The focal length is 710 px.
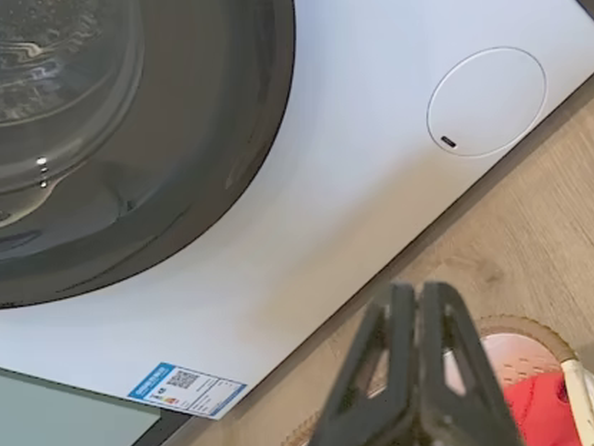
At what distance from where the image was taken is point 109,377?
0.779 m

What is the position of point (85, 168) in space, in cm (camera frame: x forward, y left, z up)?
(58.3, 16.3, 4.3)

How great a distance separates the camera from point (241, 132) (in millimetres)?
545

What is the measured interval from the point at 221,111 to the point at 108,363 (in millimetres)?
349

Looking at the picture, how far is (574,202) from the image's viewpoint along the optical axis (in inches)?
24.02

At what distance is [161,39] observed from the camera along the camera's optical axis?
1.650ft

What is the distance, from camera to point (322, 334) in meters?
0.817

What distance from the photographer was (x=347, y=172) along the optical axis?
2.091 ft

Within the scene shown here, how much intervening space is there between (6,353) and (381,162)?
400 mm

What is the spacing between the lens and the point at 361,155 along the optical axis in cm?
62.8

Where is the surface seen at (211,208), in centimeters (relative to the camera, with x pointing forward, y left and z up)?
(59.2, 6.8, 1.2)

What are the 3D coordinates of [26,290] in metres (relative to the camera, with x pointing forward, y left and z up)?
(0.628, 0.220, -0.055)

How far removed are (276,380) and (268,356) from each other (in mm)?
65

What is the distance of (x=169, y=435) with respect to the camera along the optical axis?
93.4cm

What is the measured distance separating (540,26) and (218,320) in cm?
42.5

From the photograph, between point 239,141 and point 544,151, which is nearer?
point 239,141

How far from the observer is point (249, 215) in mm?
652

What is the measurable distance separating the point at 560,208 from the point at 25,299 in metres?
0.467

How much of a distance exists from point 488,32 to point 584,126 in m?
0.148
